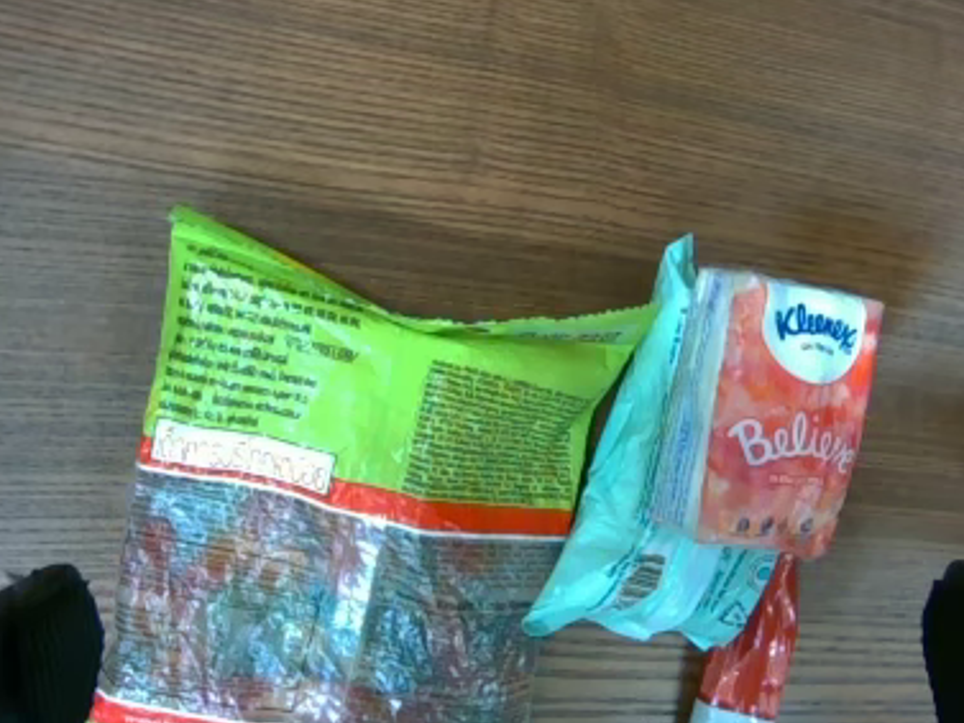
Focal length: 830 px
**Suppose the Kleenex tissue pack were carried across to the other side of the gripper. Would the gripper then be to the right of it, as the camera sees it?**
Yes

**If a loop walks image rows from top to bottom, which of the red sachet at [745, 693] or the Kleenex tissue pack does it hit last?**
The red sachet

